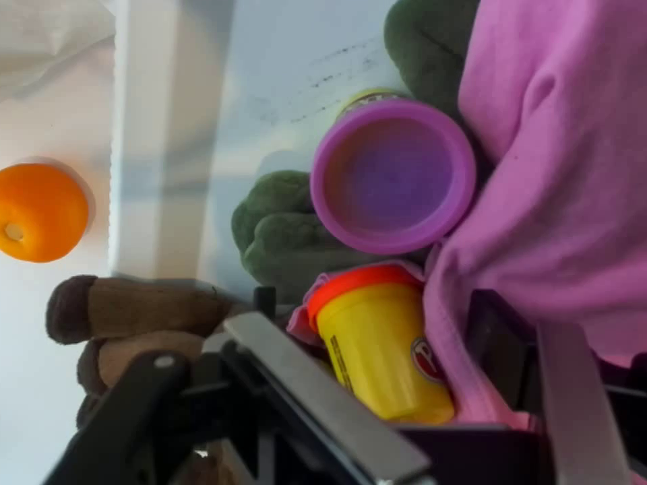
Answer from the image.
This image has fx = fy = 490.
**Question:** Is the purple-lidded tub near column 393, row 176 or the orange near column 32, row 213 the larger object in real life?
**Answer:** the orange

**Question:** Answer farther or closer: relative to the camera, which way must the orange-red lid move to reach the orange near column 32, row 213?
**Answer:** farther

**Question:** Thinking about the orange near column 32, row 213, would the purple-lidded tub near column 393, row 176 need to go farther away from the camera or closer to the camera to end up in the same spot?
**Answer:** farther

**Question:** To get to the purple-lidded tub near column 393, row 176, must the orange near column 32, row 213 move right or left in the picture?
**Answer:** right

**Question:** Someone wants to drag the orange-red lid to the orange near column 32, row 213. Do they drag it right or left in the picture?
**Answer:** left

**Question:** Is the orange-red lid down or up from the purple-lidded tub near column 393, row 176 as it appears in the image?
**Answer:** down

